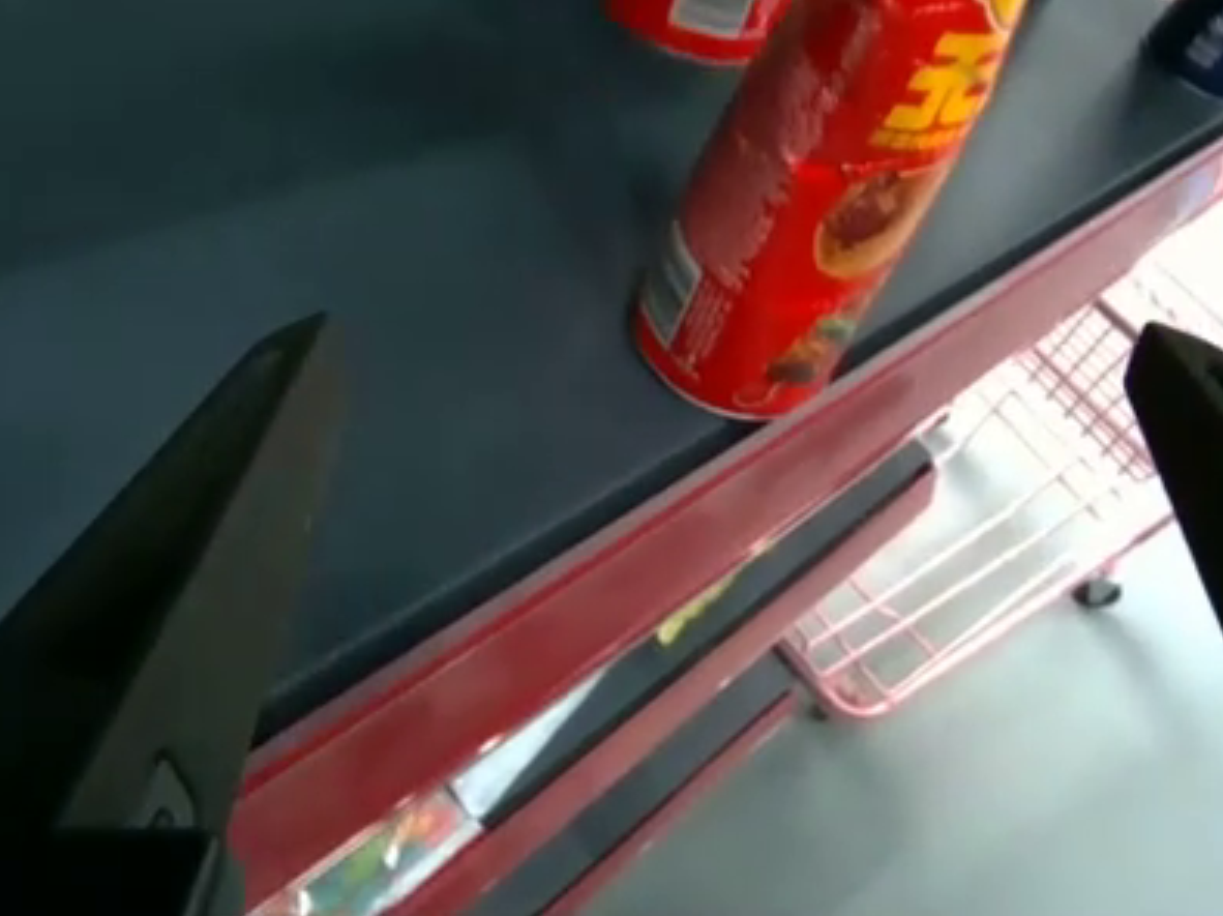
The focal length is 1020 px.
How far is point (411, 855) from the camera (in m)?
0.57
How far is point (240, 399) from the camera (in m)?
0.10
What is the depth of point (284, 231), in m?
0.29
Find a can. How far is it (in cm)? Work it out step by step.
Position in the image: (830, 153)
Edges: (773, 37), (963, 142)
Apparent size = sqrt((963 - 773)^2 + (142 - 37)^2) = 217 px
True size: about 5.3 cm
Distance = focal length * true size / apparent size = 1020 * 5.3 / 217 = 24.9 cm
